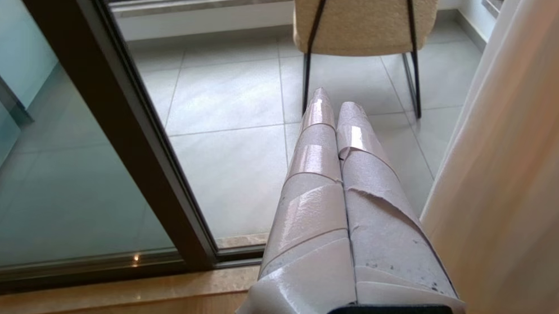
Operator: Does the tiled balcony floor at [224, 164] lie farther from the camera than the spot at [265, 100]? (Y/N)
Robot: N
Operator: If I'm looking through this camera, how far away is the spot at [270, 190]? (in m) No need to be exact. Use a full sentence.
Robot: The distance between the lens and the spot at [270, 190] is 1.49m.
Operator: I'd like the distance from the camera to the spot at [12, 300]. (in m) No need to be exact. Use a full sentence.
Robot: In camera coordinates, the spot at [12, 300] has a depth of 1.25m.
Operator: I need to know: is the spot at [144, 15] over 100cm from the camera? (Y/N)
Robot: Y
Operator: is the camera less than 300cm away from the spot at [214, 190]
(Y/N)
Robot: Y
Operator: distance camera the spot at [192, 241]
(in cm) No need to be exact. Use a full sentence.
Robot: The distance between the lens and the spot at [192, 241] is 111cm.
